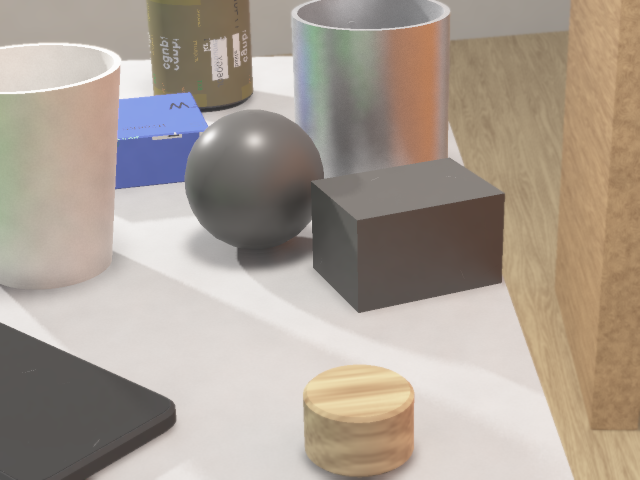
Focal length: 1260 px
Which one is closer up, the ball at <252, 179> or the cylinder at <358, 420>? cylinder
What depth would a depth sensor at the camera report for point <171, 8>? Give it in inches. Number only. 30.8
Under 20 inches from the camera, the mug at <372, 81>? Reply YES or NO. NO
